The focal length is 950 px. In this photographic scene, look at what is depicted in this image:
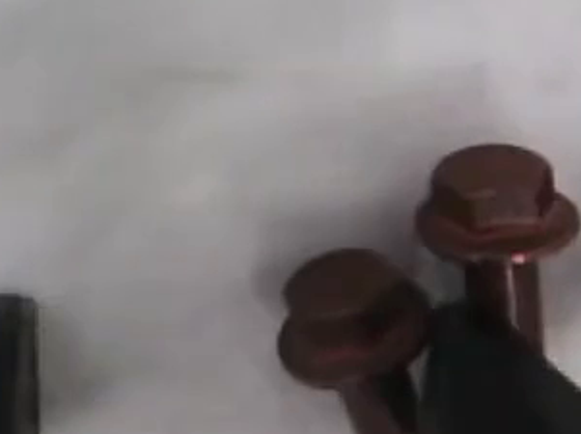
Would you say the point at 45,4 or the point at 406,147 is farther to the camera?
the point at 406,147

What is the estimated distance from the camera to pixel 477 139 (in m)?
0.140

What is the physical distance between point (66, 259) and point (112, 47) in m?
0.029

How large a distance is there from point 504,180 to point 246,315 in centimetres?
4.0

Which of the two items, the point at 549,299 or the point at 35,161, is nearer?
the point at 35,161

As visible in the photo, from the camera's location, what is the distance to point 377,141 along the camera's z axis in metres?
0.135

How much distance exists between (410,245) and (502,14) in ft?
0.117

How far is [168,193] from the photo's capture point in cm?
12.8

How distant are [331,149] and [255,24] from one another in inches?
0.83

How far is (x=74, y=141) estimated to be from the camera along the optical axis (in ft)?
0.400

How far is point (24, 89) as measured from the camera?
11.8 cm

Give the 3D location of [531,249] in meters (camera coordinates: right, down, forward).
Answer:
(0.031, 0.004, 0.126)

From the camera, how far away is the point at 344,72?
130mm

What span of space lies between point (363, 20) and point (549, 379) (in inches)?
2.12

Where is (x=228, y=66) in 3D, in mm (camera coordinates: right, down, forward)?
(-8, -20, 125)

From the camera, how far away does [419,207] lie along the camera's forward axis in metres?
0.135

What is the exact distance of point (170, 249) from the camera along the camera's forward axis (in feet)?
0.429

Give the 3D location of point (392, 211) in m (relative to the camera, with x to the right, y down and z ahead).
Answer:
(0.015, -0.001, 0.139)

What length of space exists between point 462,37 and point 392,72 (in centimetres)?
1.1

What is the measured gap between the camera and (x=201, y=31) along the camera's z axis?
12.2 centimetres

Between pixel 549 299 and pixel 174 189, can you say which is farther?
pixel 549 299
